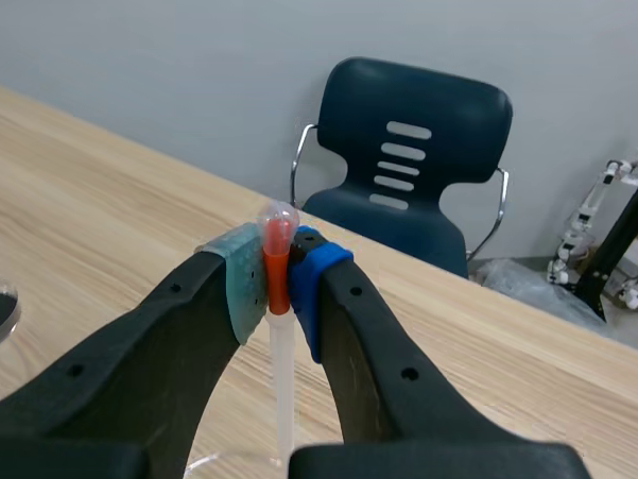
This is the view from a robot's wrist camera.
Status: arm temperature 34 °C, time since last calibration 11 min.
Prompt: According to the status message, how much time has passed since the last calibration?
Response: 11 min

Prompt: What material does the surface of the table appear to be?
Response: Wood or wood-effect laminate

Prompt: How far is the spot at x=195, y=241 from me, looking through this camera?
Response: approximately 0.435 metres

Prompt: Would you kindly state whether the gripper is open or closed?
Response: Closed on an object

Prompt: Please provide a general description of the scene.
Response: Two dark gripper fingers, one with a pale teal covering and the other with a blue band at its tip, appear over a light wood-grain tabletop together with a translucent dropper that has a reddish-orange section. The rim of a clear round object is partly visible beneath them. Beyond the table, a dark blue chair stands in front of a plain grey wall, with some equipment and clear plastic on the floor to the right.

Prompt: From this vantage point, how far off is the spot at x=529, y=317?
Response: approximately 0.417 metres

Prompt: Please report the distance between the lens and the pipette near x=280, y=332.
Response: approximately 0.125 metres

